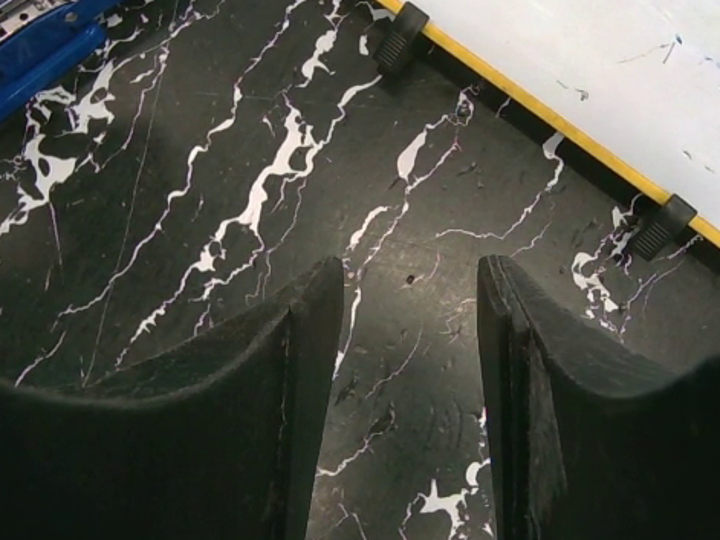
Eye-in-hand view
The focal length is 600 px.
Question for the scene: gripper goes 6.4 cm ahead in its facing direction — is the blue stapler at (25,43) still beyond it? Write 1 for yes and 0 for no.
1

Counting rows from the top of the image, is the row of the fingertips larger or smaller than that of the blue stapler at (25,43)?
The row number is larger for the fingertips.

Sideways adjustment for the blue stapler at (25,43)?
It's 0.187 m left.

